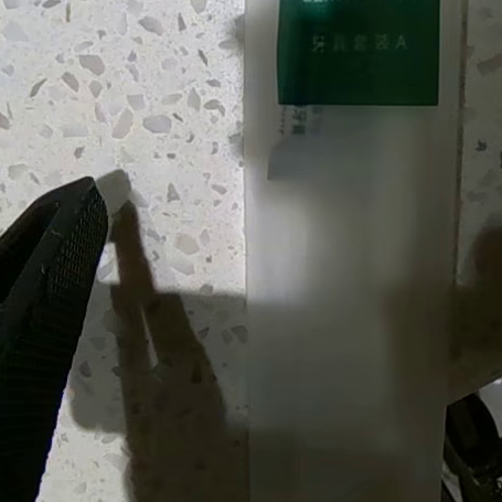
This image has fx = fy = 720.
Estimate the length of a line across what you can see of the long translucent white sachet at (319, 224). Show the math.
True size ≈ 3.8 cm
Edges: (246, 224), (456, 224)
Size in the image = 456 - 246 = 210 px
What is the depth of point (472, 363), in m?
0.138
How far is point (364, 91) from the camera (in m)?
0.115
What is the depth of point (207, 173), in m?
0.136
